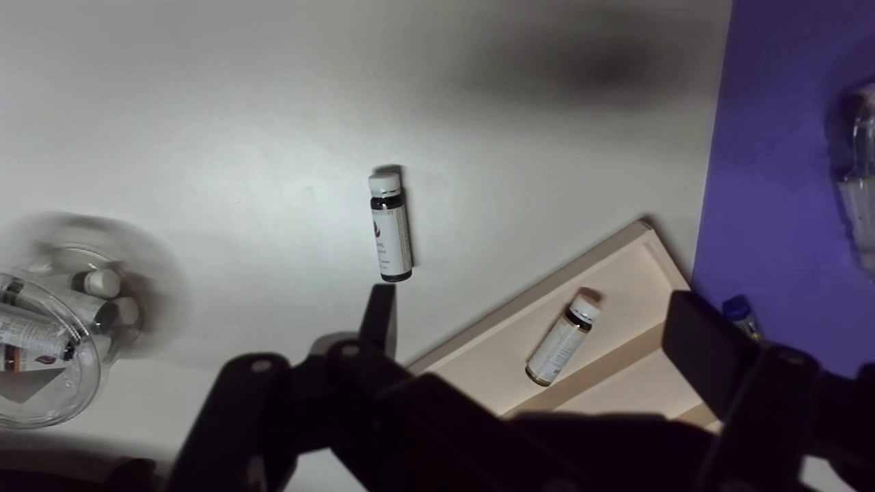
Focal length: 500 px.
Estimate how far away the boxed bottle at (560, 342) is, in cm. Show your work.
True size ~ 8.5 cm
Edges: (534, 381), (595, 293)
Size in pixels = sqrt((595 - 534)**2 + (381 - 293)**2) = 107 px
Depth = focal length * true size / size in pixels = 500 * 8.5 / 107 = 39.7 cm
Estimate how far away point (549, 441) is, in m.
0.087
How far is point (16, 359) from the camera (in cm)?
35.9
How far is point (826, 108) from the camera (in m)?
0.348
